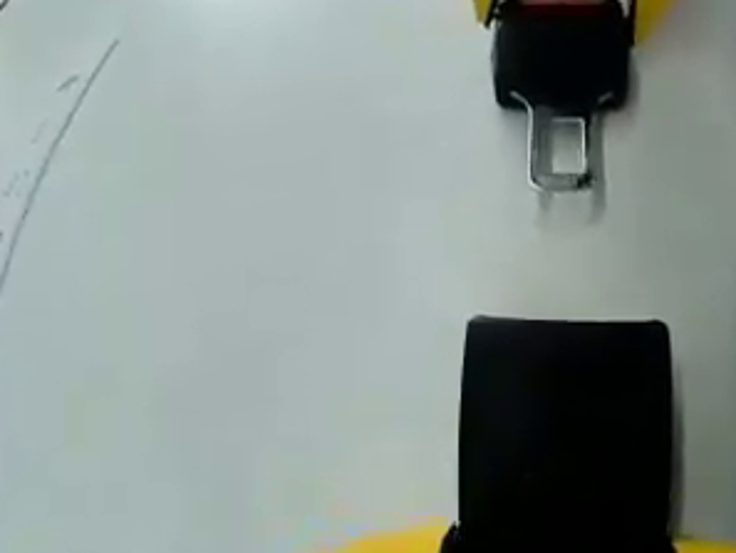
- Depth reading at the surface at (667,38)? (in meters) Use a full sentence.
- The range from the camera to the surface at (667,38) is 0.174 m.
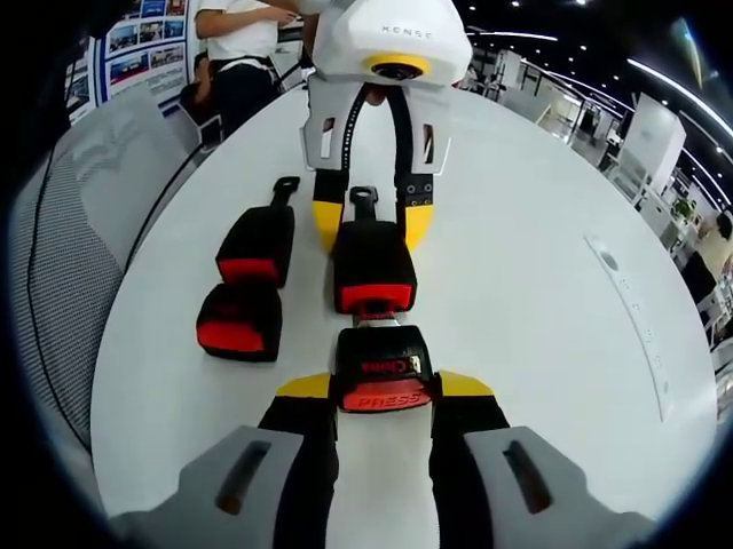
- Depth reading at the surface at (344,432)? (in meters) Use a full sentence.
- The range from the camera to the surface at (344,432) is 0.112 m.
